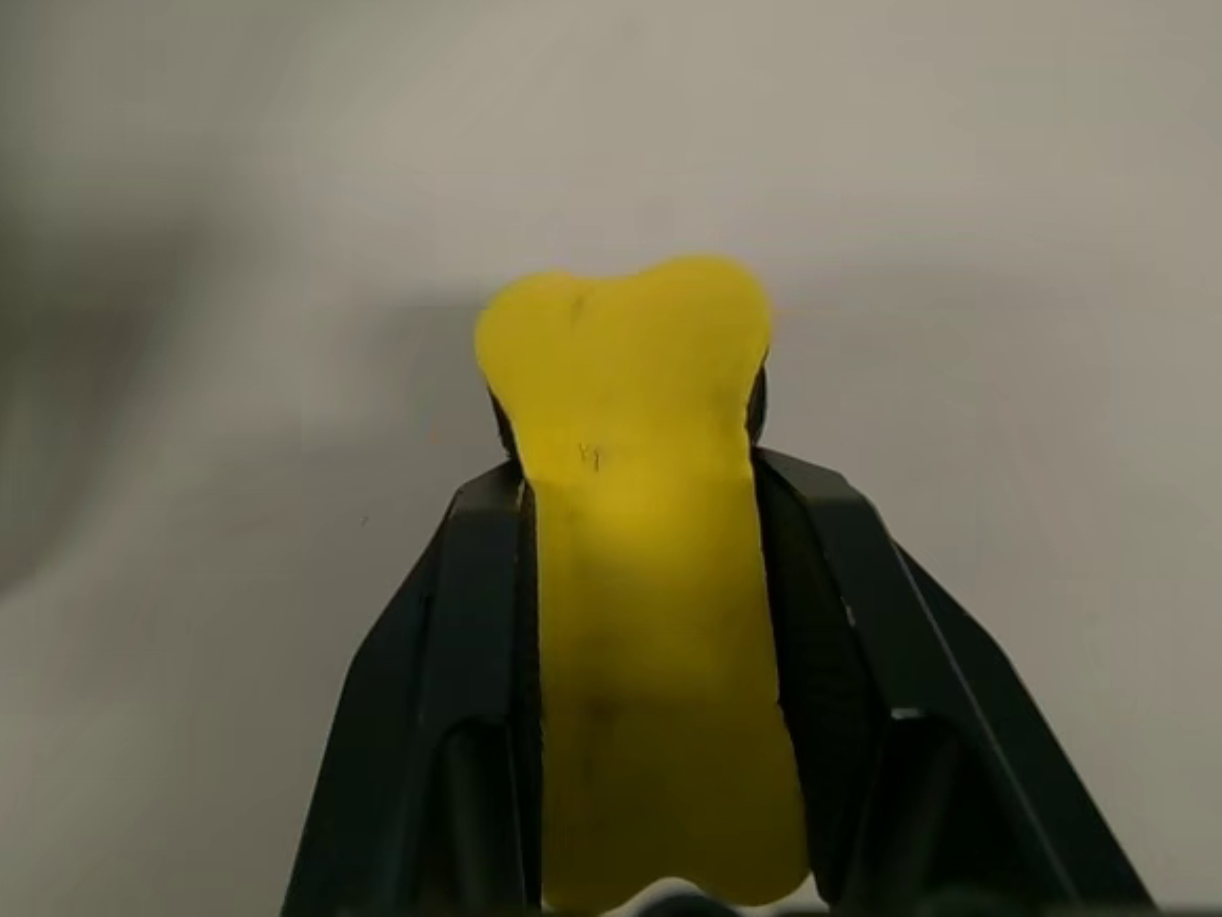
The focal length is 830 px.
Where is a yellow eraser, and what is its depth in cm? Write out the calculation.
Location: (643, 538)
Edges: (619, 277), (659, 876)
Size in pixels = √((659 - 619)² + (876 - 277)²) = 600 px
True size ≈ 6.2 cm
Depth = focal length × true size / size in pixels = 830 × 6.2 / 600 = 8.6 cm
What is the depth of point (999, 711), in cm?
6.2
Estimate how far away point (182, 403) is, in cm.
13.4
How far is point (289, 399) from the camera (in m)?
0.136
